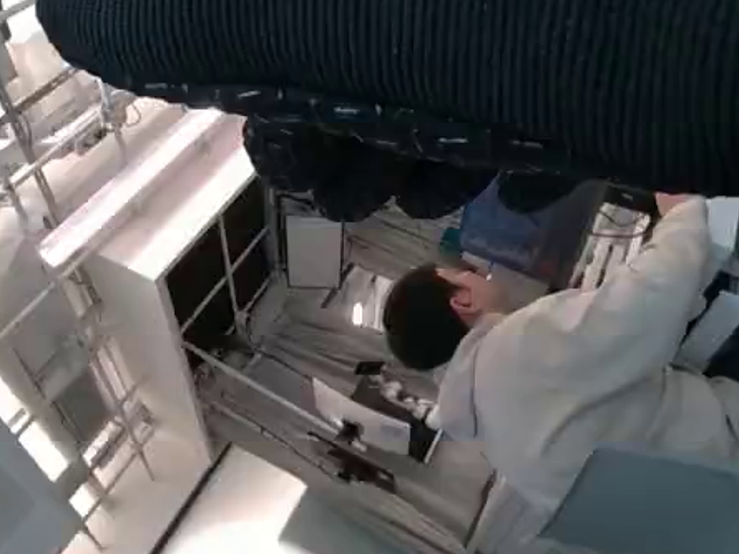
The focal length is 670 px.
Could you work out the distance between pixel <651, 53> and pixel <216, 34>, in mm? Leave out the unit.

46

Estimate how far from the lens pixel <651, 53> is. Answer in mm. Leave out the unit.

61

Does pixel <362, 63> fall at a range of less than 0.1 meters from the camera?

Yes

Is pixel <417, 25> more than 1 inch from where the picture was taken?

Yes

